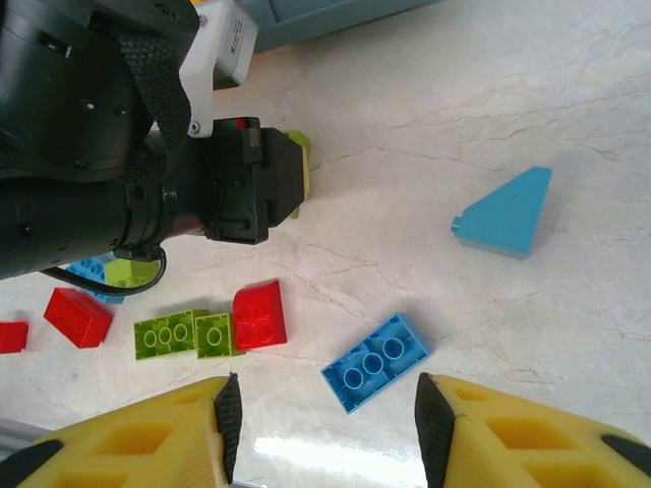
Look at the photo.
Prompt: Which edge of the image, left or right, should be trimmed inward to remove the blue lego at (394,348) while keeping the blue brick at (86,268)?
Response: Right.

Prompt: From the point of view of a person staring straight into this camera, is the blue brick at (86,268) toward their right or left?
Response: Right.

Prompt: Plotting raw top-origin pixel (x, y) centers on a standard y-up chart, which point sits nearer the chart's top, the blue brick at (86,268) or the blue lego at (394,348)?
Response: The blue lego.

